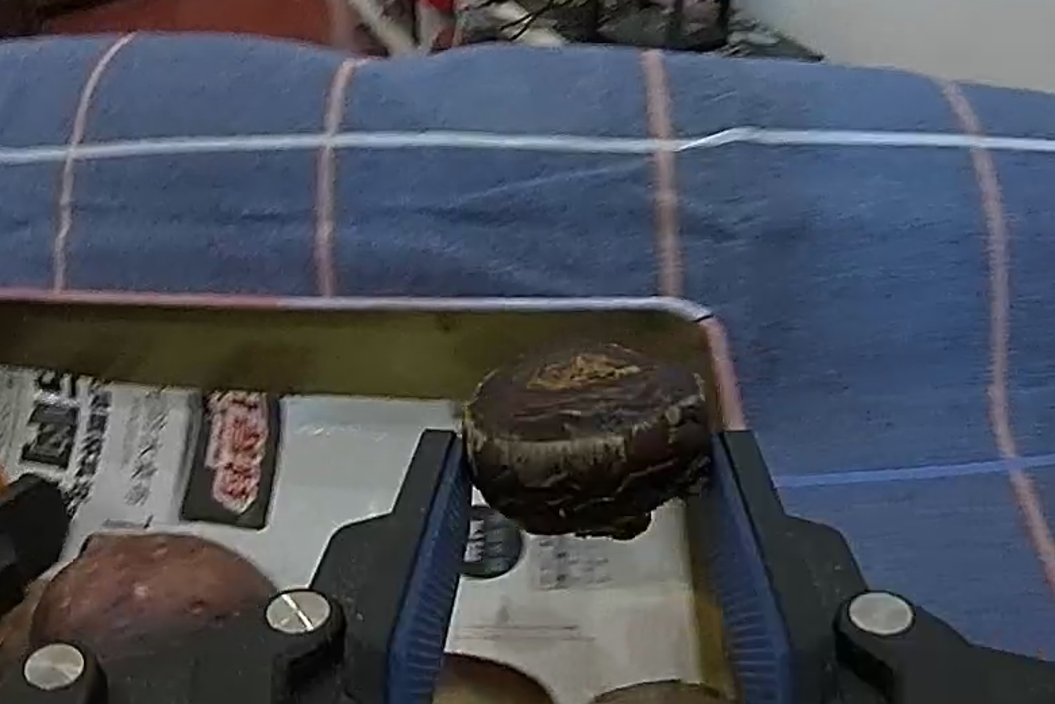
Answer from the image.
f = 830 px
(1) Looking at this photo, what's the depth of the dark brown round fruit at <588, 438>, in centimeters?
Solution: 10.8
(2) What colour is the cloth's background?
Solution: The cloth's background is blue.
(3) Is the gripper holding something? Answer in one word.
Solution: Yes
(4) Give me the width of the dark brown round fruit at <588, 438>, please. Use centimeters.
Solution: 3.3
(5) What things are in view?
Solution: Gripper, round brown objects, tray, checked cloth
